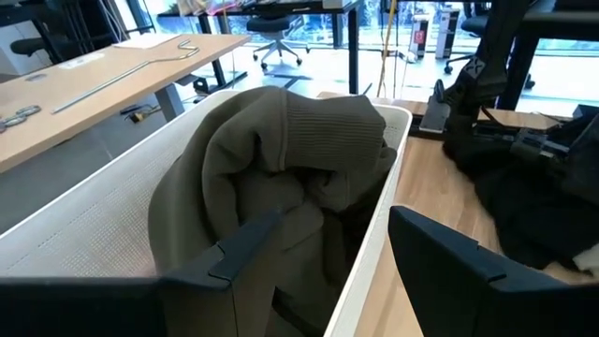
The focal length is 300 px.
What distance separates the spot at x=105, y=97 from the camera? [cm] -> approximately 94.5 cm
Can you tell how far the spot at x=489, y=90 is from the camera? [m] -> approximately 0.570 m
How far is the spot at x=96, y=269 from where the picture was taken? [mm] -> approximately 332 mm
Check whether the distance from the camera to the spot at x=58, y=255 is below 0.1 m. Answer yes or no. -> no
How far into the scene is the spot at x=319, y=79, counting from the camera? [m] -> approximately 2.890 m
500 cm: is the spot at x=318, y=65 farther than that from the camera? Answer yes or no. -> no
